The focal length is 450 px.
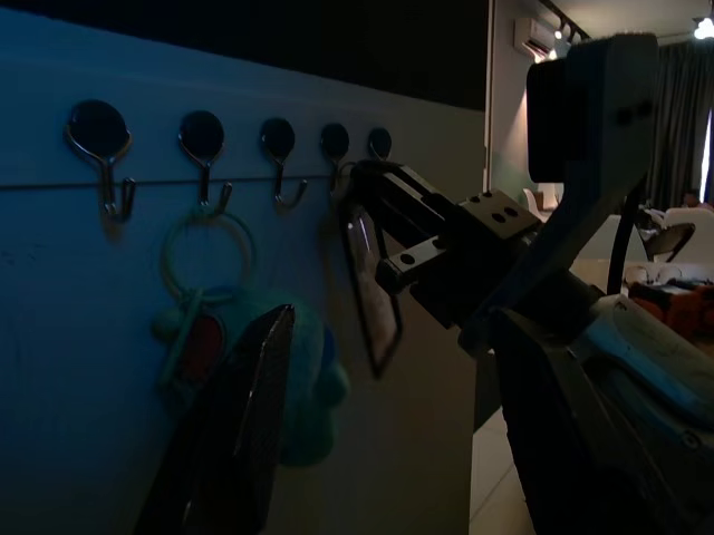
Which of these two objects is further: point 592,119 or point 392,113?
point 392,113

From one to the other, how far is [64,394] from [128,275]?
0.045m

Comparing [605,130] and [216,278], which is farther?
[216,278]

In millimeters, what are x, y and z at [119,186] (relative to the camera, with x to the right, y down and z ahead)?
(-86, -30, 160)

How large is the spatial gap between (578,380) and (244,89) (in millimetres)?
188

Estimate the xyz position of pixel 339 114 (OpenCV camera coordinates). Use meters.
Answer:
(-0.011, -0.091, 0.258)

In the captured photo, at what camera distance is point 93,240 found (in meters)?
0.154

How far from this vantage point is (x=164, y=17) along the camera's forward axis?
0.575ft

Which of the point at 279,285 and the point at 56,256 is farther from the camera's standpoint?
the point at 279,285

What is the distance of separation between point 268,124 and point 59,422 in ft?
0.493

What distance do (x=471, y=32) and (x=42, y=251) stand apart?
36.8 centimetres

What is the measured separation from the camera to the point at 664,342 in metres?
0.168

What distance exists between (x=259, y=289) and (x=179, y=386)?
0.195ft

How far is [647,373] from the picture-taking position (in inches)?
6.27

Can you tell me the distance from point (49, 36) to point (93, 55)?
0.043 ft

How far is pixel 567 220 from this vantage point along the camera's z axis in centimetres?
15.2

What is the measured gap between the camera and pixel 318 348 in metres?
0.197

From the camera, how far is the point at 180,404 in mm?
176

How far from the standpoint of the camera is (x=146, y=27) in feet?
0.556

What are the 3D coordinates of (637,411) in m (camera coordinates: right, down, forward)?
(0.099, 0.050, 0.157)

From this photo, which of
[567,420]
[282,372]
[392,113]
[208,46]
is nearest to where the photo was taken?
[567,420]

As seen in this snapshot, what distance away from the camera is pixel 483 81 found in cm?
40.7

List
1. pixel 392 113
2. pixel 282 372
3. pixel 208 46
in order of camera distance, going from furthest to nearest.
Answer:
pixel 392 113 > pixel 208 46 > pixel 282 372
